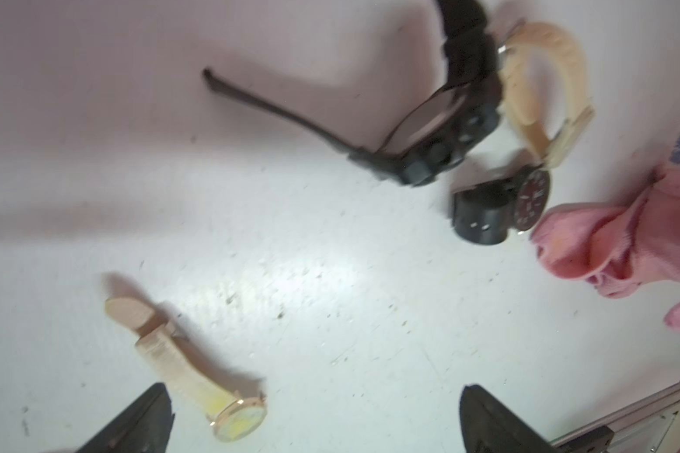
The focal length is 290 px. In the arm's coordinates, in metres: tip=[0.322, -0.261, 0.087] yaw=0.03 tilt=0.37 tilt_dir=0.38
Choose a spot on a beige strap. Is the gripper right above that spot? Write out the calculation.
Beige strap: at (186, 367)
Going straight down, the gripper lands at: (267, 289)
Gap right in the image ~ -0.046 m
Gap up in the image ~ -0.038 m
Image right, in the arm's axes = (cos(yaw), sin(yaw)) = (cos(0.03), sin(0.03)) = (1.000, 0.030)
Image up, in the arm's axes = (-sin(yaw), cos(yaw)) = (-0.030, 1.000)
Move = gap right * image right + gap up * image up = -0.046 * (1.000, 0.030) + (-0.038) * (-0.030, 1.000) = (-0.045, -0.039) m
New position = tip + move = (0.322, -0.261) + (-0.045, -0.039) = (0.277, -0.300) m
Distance to move = sqrt((-0.045)**2 + (-0.039)**2) = 0.060 m
Lined up (within 0.02 m)? 0.060 >= 0.02, so no
